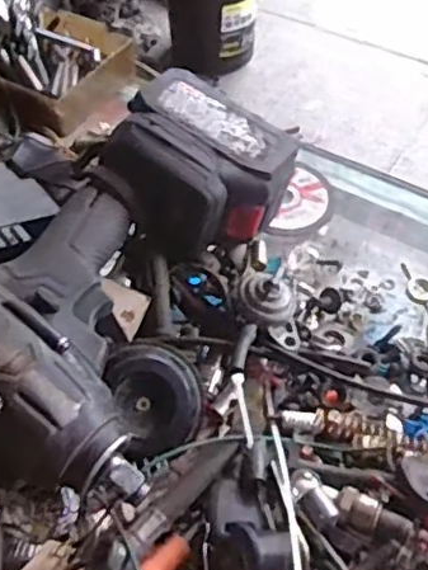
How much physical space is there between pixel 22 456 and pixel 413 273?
27.5 centimetres

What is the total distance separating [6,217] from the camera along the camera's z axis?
0.463 meters

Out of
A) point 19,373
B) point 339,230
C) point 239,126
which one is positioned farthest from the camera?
point 339,230

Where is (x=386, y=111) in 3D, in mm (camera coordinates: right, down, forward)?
(524, -530, 2196)

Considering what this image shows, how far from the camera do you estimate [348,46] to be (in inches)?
91.88

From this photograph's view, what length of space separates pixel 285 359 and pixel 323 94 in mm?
1899

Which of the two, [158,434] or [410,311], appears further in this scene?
[410,311]

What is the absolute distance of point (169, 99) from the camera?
47.1cm

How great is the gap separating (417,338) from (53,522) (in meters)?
0.241

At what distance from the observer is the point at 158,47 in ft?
7.415

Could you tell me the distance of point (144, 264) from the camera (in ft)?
1.542

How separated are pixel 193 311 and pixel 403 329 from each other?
13.4 centimetres

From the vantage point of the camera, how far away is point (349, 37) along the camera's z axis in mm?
2350

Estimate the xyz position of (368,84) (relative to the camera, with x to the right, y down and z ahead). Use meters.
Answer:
(0.484, -0.629, 2.256)

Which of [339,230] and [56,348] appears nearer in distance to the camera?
[56,348]

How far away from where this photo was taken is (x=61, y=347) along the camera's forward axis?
0.372 meters

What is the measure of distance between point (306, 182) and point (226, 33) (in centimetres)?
167.3

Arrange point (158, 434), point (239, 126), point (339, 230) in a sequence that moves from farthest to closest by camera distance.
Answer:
1. point (339, 230)
2. point (239, 126)
3. point (158, 434)

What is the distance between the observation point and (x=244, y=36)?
2168 mm

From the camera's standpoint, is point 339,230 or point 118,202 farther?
point 339,230

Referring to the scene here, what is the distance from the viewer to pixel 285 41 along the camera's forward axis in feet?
7.626

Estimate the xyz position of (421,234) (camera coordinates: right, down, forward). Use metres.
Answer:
(0.148, -0.037, 0.521)

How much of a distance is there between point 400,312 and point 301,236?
8.8 centimetres
